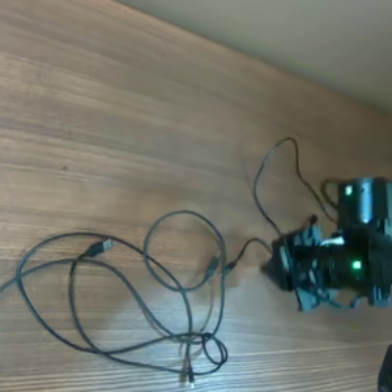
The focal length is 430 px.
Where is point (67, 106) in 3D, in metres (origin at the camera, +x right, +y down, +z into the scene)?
(-0.166, -0.115, 0.542)

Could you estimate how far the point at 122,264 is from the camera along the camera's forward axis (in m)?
0.538

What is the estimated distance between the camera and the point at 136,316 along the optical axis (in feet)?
1.749

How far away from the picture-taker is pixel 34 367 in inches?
17.74

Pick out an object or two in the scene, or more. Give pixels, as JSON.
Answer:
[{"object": "cables", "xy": [144, 299]}]

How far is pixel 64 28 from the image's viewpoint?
564 millimetres

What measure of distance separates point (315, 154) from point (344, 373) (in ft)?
1.298

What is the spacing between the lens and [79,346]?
0.483 meters

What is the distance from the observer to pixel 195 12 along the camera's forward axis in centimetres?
67.0

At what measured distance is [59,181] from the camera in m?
0.515

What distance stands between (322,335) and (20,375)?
19.35 inches

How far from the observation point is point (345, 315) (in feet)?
2.507

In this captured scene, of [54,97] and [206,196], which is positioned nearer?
[54,97]

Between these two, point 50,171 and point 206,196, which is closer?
point 50,171

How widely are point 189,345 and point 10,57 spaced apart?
0.433m

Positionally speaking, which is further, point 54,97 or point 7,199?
point 54,97

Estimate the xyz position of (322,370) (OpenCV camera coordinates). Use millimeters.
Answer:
(210, 291, 700)

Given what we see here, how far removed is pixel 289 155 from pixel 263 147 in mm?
63
